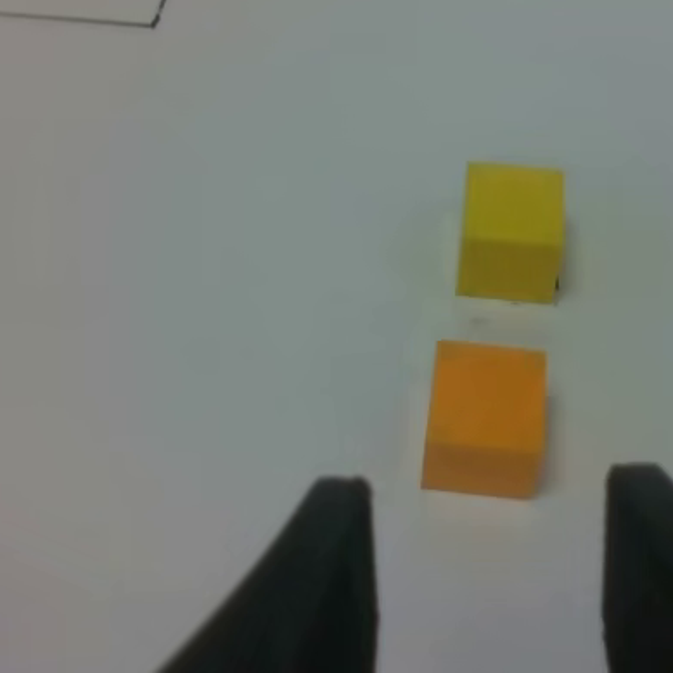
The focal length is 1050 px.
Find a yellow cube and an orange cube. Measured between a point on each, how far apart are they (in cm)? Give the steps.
Yellow cube: pixel (512, 236), depth: about 40.1 cm
Orange cube: pixel (485, 431), depth: about 34.9 cm
Offset in the image plane: about 6.7 cm
Depth offset = 40.1 - 34.9 = 5.2 cm
Straight-line distance = sqrt(offset in the image plane^2 + depth offset^2) = sqrt(6.7^2 + 5.2^2) = 8.5 cm
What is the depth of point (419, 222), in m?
0.452
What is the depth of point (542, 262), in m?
0.409
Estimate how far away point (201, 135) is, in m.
0.476
